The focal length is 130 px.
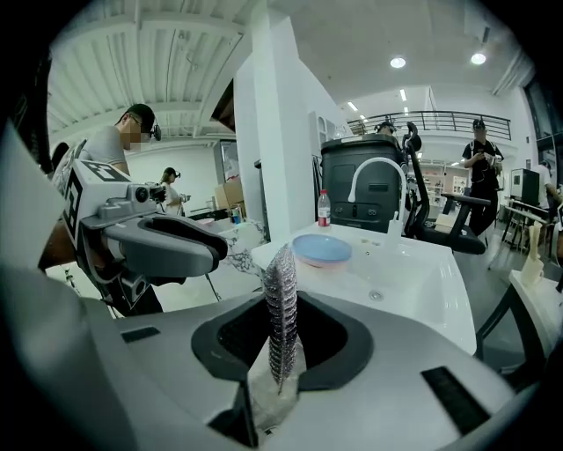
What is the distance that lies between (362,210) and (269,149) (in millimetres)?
699

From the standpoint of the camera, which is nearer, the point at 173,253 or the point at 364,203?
the point at 173,253

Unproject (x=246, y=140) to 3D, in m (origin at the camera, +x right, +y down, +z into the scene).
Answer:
(-0.447, -1.047, 1.431)

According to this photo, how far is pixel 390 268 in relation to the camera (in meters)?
0.40

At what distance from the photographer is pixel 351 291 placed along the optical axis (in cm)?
36.1

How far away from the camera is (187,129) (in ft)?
8.15

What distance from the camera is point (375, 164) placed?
674mm

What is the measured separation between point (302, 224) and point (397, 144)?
0.80m

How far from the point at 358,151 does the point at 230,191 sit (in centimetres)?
140.7

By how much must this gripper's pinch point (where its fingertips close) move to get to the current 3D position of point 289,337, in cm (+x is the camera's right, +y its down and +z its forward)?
(1.2, 3.2, -2.3)

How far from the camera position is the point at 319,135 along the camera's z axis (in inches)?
71.56

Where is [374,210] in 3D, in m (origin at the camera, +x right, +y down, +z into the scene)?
(0.583, -0.103, 0.752)

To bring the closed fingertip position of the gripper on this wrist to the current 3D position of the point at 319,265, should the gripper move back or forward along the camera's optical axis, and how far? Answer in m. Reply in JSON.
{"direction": "forward", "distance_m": 0.343}

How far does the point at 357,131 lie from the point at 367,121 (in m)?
0.81

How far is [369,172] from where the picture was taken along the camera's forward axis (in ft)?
2.32

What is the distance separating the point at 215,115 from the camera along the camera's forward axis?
217.0 cm

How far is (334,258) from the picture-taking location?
510 mm

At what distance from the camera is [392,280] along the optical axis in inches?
13.74

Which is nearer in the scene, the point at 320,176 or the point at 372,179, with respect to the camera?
the point at 372,179

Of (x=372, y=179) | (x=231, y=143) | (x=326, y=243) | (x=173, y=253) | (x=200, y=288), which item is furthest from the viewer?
(x=231, y=143)

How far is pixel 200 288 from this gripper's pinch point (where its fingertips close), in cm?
165.1

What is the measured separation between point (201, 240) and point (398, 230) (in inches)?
24.01

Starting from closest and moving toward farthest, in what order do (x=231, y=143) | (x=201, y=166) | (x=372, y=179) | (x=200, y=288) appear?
(x=372, y=179), (x=200, y=288), (x=231, y=143), (x=201, y=166)

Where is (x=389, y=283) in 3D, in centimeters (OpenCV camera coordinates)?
(34.6, 18.7, 34.7)

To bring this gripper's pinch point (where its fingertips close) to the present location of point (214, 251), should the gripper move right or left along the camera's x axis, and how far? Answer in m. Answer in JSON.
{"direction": "left", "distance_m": 0.049}

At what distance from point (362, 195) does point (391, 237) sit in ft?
1.35
